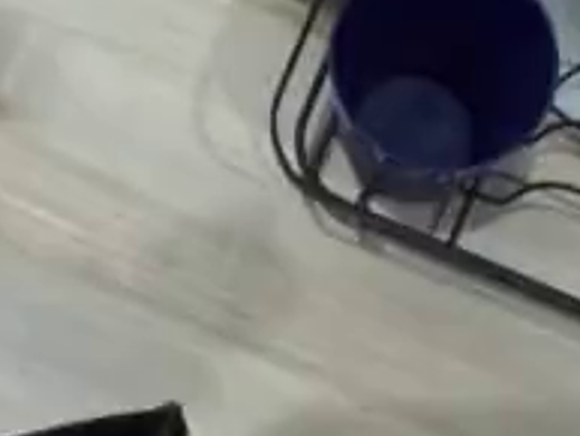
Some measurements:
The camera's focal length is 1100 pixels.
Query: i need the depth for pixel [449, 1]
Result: About 394 millimeters.
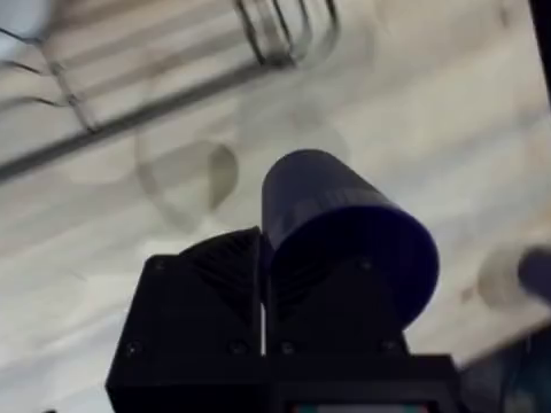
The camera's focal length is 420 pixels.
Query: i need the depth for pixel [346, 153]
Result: About 424 millimeters.
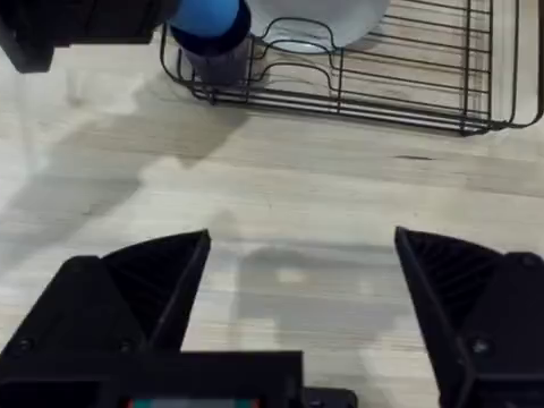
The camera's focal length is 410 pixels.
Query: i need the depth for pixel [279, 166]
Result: About 496 millimeters.
